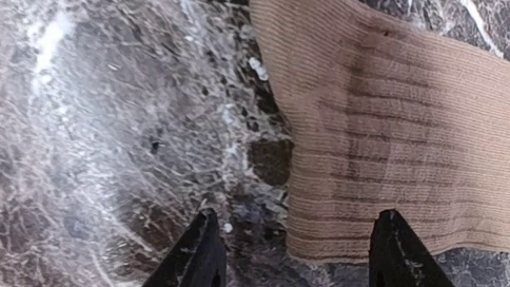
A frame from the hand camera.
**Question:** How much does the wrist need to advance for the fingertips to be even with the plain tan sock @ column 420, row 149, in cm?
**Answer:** 3.6cm

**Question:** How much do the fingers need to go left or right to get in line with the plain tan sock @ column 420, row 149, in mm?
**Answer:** 40mm right

